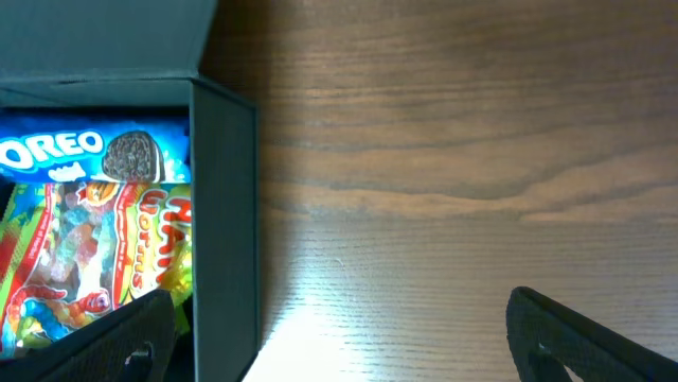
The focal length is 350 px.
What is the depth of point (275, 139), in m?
0.239
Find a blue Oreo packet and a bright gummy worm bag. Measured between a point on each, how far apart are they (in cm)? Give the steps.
Blue Oreo packet: pixel (61, 148), depth ≈ 21.3 cm
Bright gummy worm bag: pixel (97, 243), depth ≈ 23.3 cm
Gap in the image plane ≈ 6.3 cm
Depth gap = 23.3 - 21.3 = 2.0 cm
Distance = √(gap in the image plane² + depth gap²) = √(6.3² + 2.0²) = 6.6 cm
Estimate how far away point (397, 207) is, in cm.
23.1
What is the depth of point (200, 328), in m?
0.171
